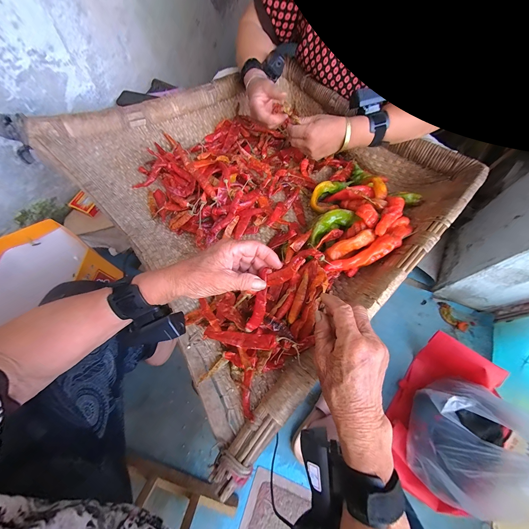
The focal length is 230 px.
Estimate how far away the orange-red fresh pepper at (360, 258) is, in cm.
37.4
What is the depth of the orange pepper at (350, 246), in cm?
37.7
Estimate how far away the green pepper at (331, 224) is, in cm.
41.2
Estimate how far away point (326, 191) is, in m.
0.46
